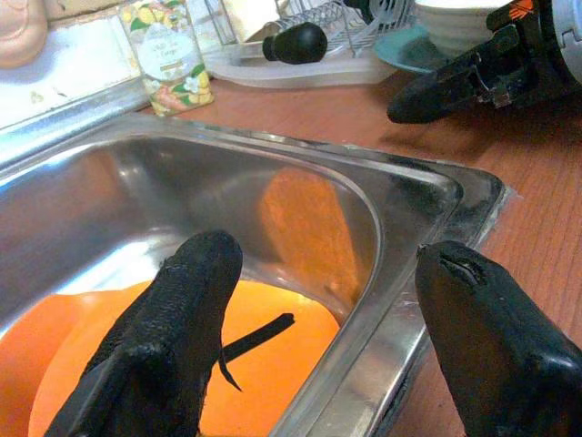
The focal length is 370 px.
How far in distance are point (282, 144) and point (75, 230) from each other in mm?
259

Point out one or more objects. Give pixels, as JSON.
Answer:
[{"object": "plates", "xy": [274, 365]}]

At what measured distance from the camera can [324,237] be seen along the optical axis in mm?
293

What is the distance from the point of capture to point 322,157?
28.0 cm

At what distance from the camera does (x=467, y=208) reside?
20.2 cm

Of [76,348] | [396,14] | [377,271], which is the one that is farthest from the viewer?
[396,14]

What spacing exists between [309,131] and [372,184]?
116 millimetres

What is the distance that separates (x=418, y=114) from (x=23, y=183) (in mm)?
378

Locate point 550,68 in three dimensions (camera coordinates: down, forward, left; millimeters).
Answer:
(-83, 201, -144)

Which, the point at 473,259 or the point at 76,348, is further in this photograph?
the point at 76,348

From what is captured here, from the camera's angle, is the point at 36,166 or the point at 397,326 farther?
the point at 36,166

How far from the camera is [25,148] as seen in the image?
40.5 centimetres

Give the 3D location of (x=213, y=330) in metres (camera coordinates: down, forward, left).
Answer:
(0.025, 0.082, 0.018)

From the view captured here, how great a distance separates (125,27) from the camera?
38.7 cm

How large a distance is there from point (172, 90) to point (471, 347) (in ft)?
1.416

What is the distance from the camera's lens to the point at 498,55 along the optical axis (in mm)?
207

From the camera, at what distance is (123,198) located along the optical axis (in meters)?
0.416

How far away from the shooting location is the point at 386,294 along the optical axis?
0.164 meters
